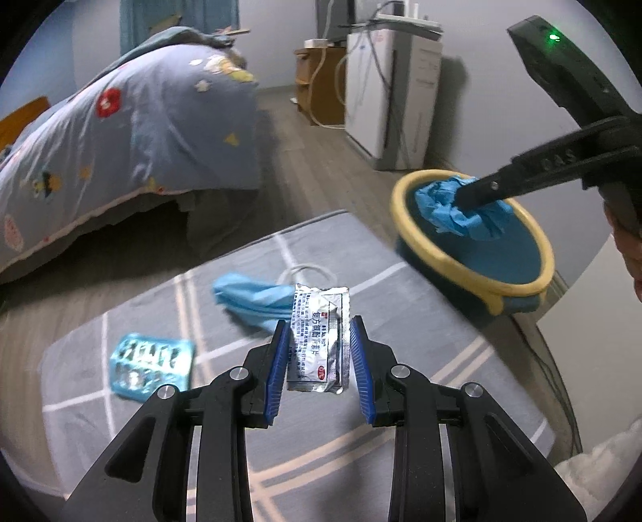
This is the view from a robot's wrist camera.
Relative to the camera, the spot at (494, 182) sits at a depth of 5 inches.
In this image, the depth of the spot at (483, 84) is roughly 20 inches.
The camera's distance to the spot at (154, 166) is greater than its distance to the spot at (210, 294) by 6 inches.
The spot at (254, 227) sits 26 inches from the camera.
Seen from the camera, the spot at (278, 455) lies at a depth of 6 inches.
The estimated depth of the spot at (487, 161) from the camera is 25 inches.
